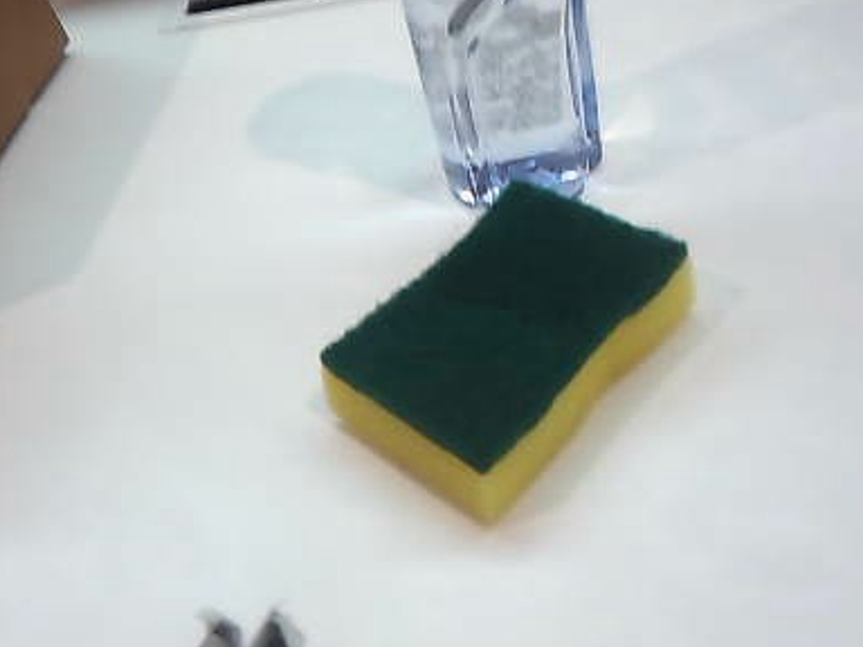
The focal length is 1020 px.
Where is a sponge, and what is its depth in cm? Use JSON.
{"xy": [475, 371], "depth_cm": 30.4}
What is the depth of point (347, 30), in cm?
52.7
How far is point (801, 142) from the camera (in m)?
0.382
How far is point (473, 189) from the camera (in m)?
0.394
